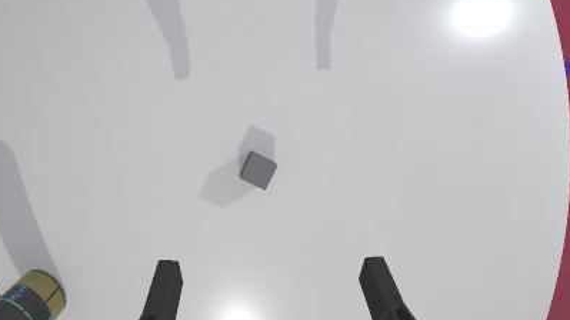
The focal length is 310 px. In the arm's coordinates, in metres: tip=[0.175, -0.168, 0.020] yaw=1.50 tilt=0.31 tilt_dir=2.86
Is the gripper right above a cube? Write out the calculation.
Cube: at (257, 170)
Going straight down, the gripper lands at: (254, 207)
Offset right in the picture ≈ 0.002 m
Offset up in the picture ≈ 0.033 m
Picture right, in the arm's axes = (cos(yaw), sin(yaw)) = (cos(1.50), sin(1.50)) = (0.071, 0.997)
Picture up, in the arm's axes = (-sin(yaw), cos(yaw)) = (-0.997, 0.071)
Move = offset right × picture right + offset up × picture up = 0.002 × (0.071, 0.997) + 0.033 × (-0.997, 0.071) = (-0.033, 0.004) m
New position = tip + move = (0.175, -0.168) + (-0.033, 0.004) = (0.142, -0.164) m
Length of the move = √((-0.033)² + 0.004²) = 0.033 m
Lined up (within 0.02 m)? 0.033 ≥ 0.02, so no
